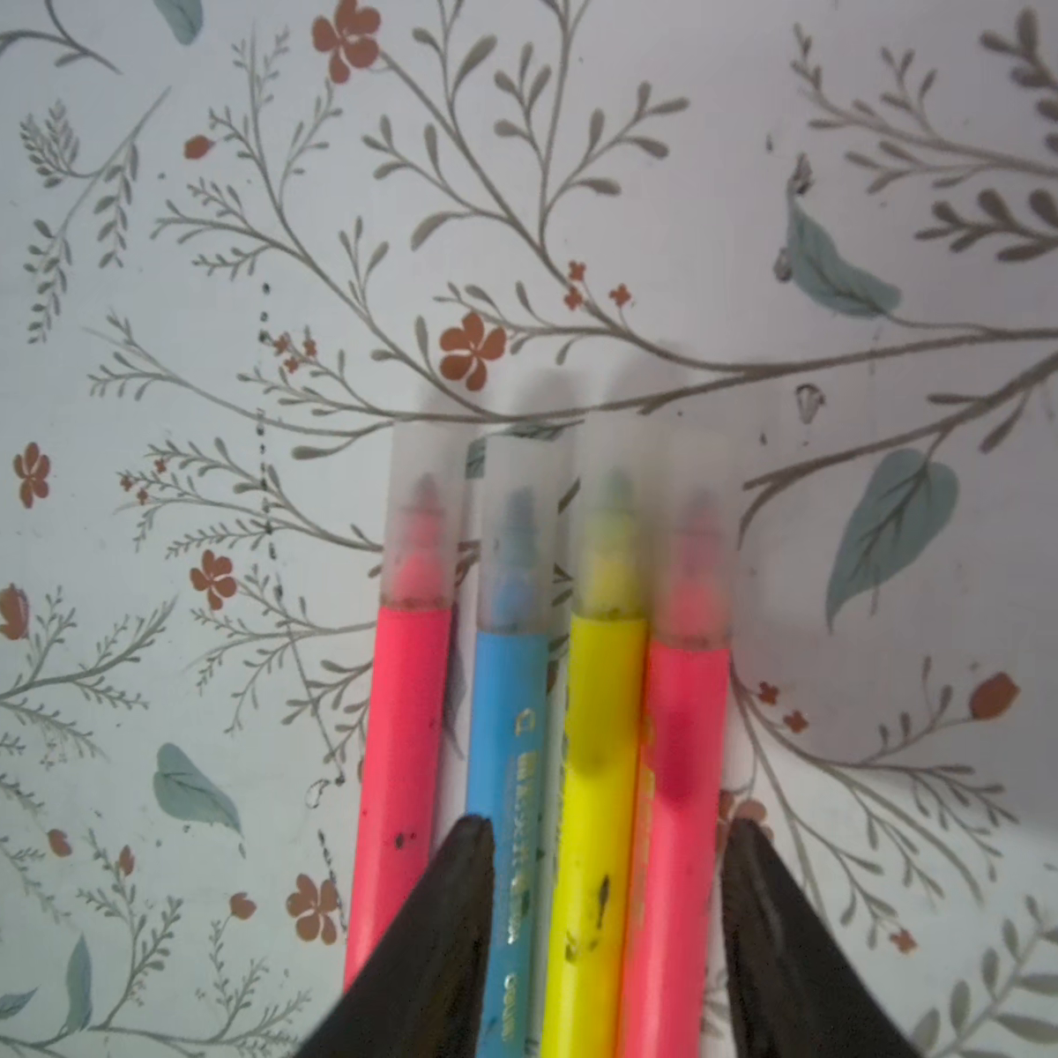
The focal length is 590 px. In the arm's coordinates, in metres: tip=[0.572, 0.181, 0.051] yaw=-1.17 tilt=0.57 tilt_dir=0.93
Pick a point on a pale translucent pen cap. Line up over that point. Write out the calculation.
Pale translucent pen cap: at (421, 512)
Where the gripper would land: (627, 806)
Error right in the image ≈ -0.044 m
Error up in the image ≈ 0.051 m
Image right, in the arm's axes = (cos(yaw), sin(yaw)) = (cos(-1.17), sin(-1.17)) = (0.390, -0.921)
Image up, in the arm's axes = (-sin(yaw), cos(yaw)) = (0.921, 0.390)
Move = error right × image right + error up × image up = -0.044 × (0.390, -0.921) + 0.051 × (0.921, 0.390) = (0.030, 0.060) m
Goal = tip + move = (0.572, 0.181) + (0.030, 0.060) = (0.602, 0.241) m
Distance to move = √(0.030² + 0.060²) = 0.067 m
Lined up before the move (within 0.02 m)? 0.067 ≥ 0.02, so no
